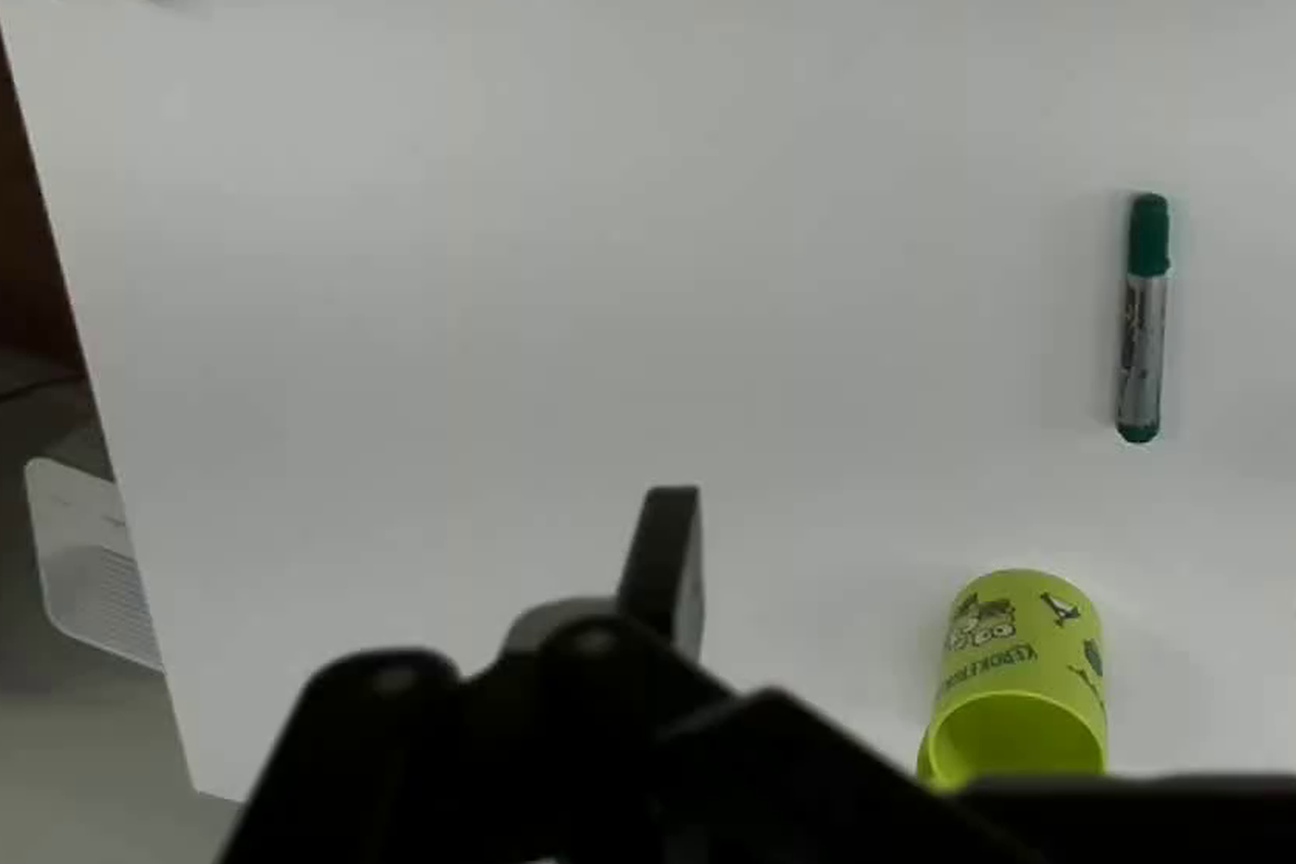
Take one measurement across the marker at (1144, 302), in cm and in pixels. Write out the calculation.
Actual size ~ 11.9 cm
Endpoints: (1136, 443), (1152, 193)
Size in the image = sqrt((1152 - 1136)**2 + (443 - 193)**2) = 251 px
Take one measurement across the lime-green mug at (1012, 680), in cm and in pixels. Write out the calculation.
Actual size ~ 8.0 cm
Endpoints: (939, 680), (1101, 680)
Size in the image = 1101 - 939 = 162 px
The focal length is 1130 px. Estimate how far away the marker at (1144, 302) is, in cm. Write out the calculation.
Depth = focal length * actual size / size in the image = 1130 * 11.9 / 251 = 53.6 cm
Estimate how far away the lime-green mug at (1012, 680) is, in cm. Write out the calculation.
Depth = focal length * actual size / size in the image = 1130 * 8.0 / 162 = 55.8 cm
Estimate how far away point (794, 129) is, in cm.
52.0
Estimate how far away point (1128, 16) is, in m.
0.467
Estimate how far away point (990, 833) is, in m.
0.080
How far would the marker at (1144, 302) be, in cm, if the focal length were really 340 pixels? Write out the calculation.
Depth = focal length * actual size / size in the image = 340 * 11.9 / 251 = 16.1 cm
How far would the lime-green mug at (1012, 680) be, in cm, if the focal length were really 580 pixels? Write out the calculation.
Depth = focal length * actual size / size in the image = 580 * 8.0 / 162 = 28.6 cm
